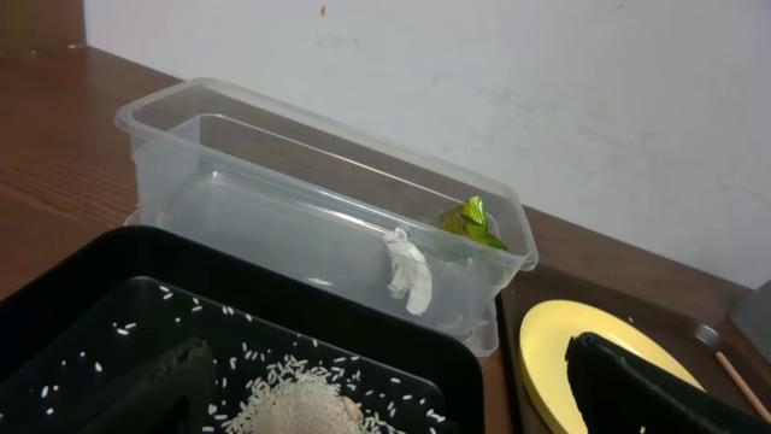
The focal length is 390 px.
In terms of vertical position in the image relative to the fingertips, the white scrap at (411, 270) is further up.
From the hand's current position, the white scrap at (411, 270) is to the right.
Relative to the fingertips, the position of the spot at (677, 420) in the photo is lower.
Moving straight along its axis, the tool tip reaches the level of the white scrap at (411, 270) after 17.5 centimetres.
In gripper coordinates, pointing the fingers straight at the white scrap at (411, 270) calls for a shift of 1.7 centimetres to the right and 9.2 centimetres down.
